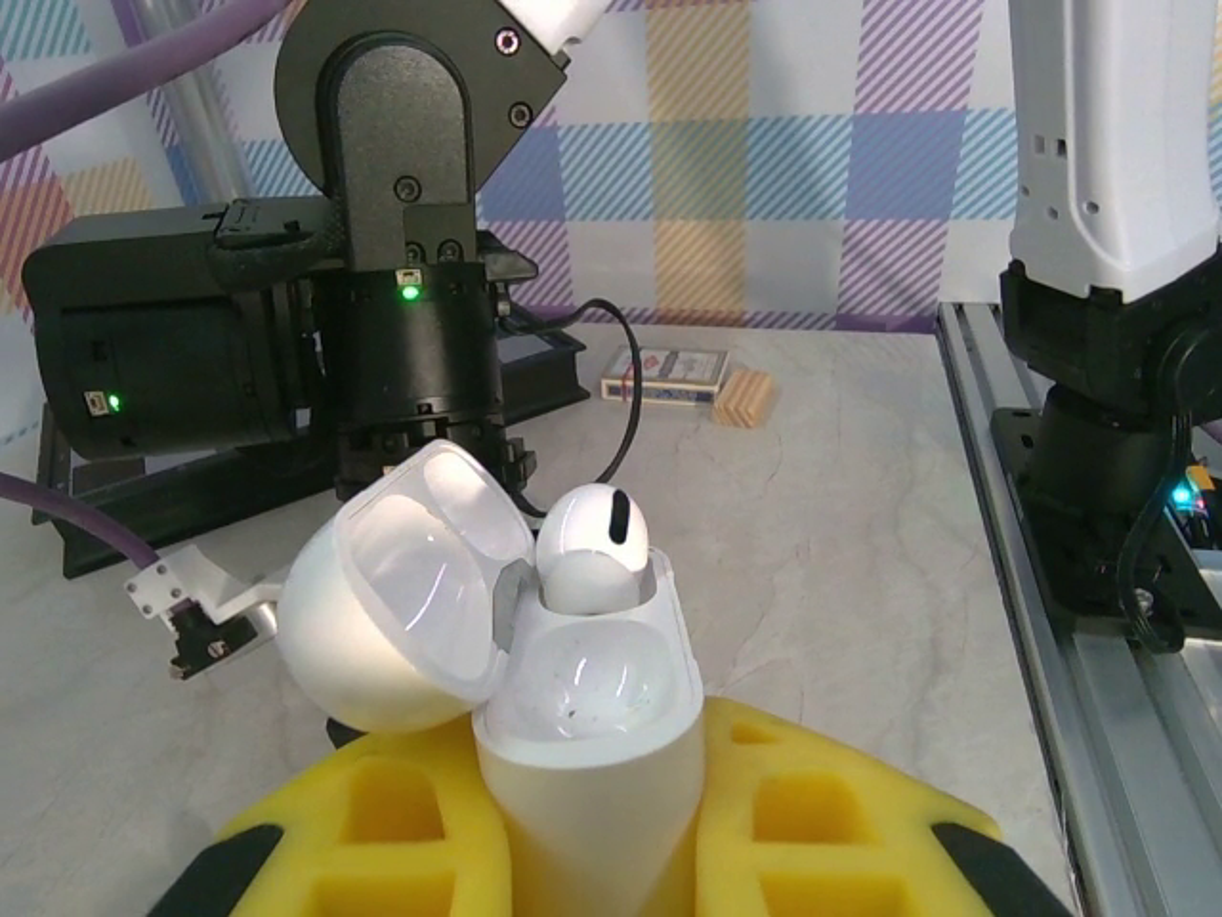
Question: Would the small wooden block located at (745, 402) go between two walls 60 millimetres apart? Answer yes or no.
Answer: Yes.

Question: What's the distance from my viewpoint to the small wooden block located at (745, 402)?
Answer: Its depth is about 52.7 centimetres.

